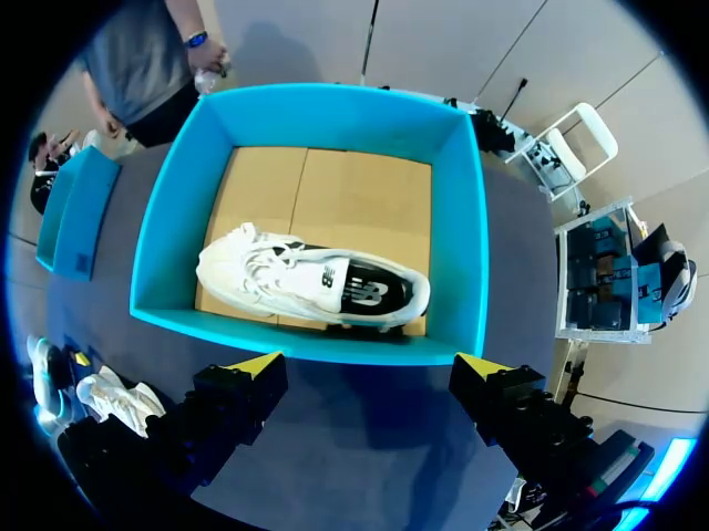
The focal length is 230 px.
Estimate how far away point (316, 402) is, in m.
0.29
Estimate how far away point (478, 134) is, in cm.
129.8
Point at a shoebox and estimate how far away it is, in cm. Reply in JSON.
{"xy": [388, 126], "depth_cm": 28.4}
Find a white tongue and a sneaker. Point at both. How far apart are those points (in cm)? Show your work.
White tongue: at (314, 281), depth ≈ 21.7 cm
Sneaker: at (264, 273), depth ≈ 22.5 cm
Offset in the image plane ≈ 5.7 cm
Depth offset = 22.5 − 21.7 = 0.8 cm
Total distance = √(offset in the image plane² + depth offset²) = √(5.7² + 0.8²) = 5.8 cm
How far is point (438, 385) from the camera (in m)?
0.32
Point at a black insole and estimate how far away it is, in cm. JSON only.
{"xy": [374, 292], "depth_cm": 27.5}
